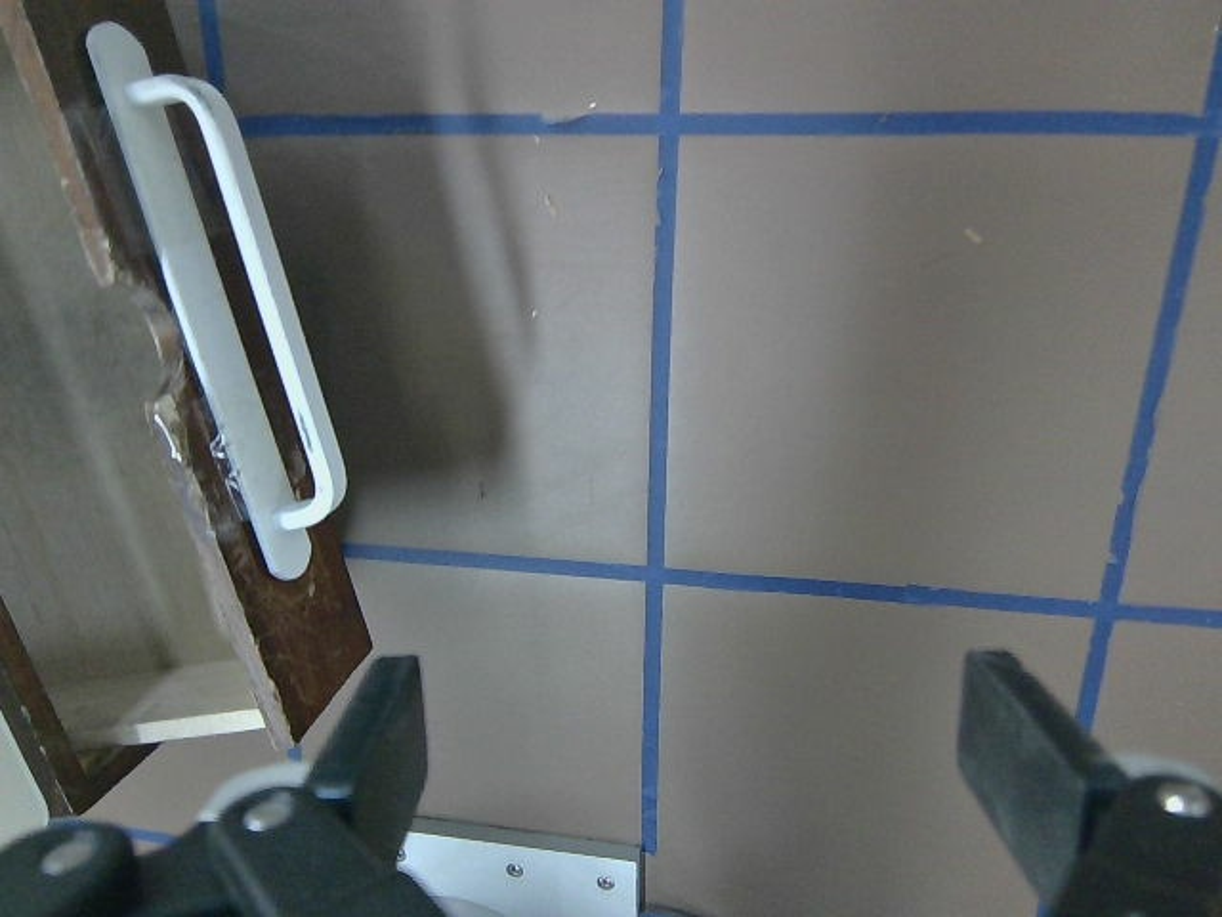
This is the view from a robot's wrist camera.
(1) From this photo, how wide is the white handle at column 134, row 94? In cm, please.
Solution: around 3.9cm
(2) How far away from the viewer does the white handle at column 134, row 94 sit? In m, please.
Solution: around 0.308m
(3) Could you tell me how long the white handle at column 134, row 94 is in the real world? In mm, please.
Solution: around 167mm
